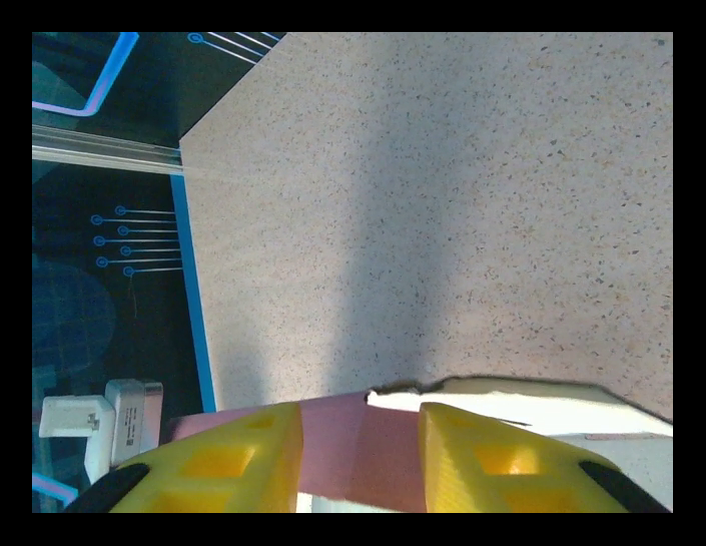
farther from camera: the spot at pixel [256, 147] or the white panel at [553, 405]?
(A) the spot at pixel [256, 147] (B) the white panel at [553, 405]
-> (A) the spot at pixel [256, 147]
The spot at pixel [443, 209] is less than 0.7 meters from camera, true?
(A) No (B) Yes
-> (B) Yes
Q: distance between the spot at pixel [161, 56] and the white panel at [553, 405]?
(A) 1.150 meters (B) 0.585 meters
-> (B) 0.585 meters
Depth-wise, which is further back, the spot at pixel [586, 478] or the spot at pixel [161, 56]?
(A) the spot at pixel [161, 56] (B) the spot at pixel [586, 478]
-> (A) the spot at pixel [161, 56]
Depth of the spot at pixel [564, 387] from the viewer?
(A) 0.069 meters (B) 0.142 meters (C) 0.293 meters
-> (C) 0.293 meters
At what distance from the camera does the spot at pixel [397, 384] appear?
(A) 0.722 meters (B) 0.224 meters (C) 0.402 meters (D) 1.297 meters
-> (C) 0.402 meters
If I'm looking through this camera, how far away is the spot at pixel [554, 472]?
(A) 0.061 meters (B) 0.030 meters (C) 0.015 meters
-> (A) 0.061 meters
